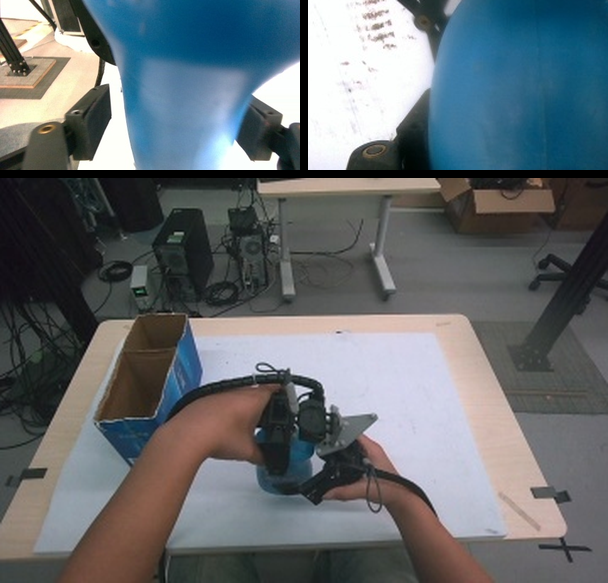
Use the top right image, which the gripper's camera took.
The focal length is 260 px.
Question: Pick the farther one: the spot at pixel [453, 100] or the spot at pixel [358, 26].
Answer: The spot at pixel [358, 26]

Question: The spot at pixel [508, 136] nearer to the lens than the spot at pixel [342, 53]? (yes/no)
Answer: Yes

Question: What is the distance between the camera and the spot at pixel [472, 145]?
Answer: About 2.6 in

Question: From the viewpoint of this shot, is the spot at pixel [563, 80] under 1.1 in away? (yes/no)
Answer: No

